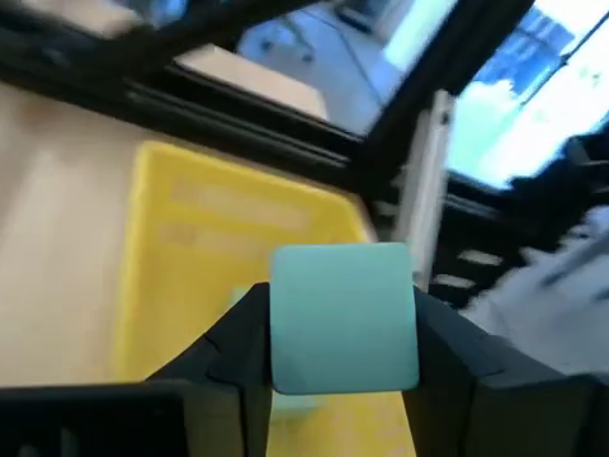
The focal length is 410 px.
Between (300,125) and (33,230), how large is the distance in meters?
0.220

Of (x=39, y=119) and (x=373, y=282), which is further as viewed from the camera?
(x=39, y=119)

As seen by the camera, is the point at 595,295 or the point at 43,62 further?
the point at 595,295

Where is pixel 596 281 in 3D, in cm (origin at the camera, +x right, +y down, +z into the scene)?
(173.9, 31.4, 248.5)

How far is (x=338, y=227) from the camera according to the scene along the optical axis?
8.73 inches

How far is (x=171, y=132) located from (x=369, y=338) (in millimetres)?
248

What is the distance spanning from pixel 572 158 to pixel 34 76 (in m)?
0.456

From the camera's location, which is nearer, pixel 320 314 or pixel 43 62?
pixel 320 314

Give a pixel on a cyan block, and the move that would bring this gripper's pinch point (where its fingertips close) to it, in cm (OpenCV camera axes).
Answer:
[343,316], offset (0.2, -0.2, -2.4)

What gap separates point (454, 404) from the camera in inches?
2.67

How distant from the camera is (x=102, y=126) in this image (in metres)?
0.260

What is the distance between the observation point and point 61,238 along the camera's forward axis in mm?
191

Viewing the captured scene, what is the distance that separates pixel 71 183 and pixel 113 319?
0.086 meters

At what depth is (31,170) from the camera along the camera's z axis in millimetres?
209

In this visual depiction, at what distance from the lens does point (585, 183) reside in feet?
1.326

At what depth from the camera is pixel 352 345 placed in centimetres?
8.5

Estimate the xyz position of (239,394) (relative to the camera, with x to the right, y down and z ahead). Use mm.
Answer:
(-10, 26, 64)

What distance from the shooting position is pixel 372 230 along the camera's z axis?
1.115 ft
